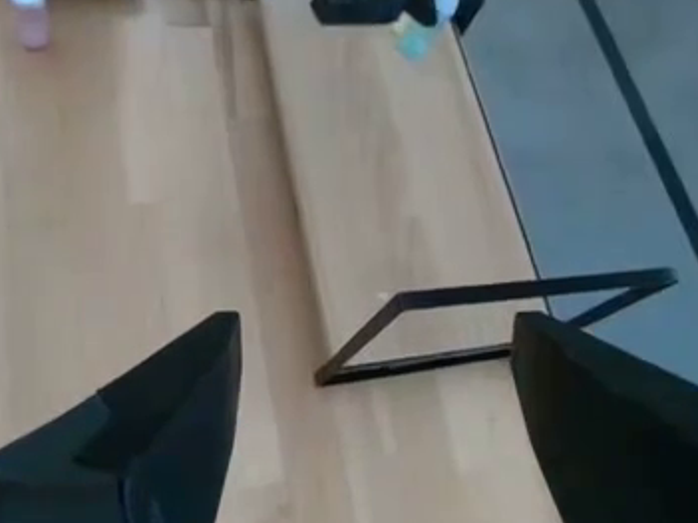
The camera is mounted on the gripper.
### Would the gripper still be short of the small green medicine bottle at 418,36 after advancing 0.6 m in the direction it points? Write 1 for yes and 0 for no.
0

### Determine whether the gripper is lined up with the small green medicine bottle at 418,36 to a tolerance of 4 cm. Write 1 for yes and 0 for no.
0

